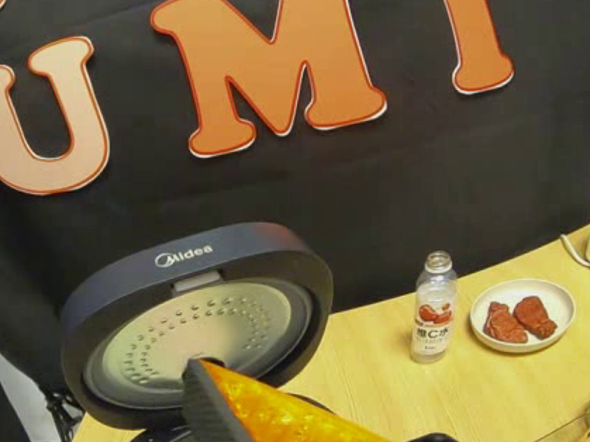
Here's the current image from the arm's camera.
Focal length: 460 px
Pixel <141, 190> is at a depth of 79.0 centimetres.
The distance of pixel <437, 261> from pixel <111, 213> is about 59.3 centimetres.
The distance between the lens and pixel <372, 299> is 89.0 centimetres.
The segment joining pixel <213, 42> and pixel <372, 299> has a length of 61.1 centimetres.
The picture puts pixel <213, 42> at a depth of 69.4 centimetres.
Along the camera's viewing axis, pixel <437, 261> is 63.7 centimetres out.
